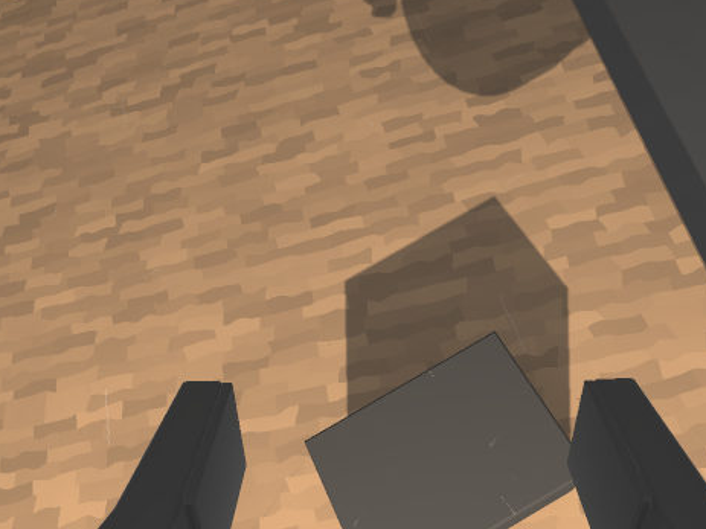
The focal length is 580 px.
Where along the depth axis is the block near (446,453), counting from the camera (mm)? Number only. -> 216
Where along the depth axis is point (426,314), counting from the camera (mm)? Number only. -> 321
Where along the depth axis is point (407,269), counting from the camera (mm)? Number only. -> 336
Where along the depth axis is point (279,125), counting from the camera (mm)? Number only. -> 410
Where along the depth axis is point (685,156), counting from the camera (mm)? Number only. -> 992
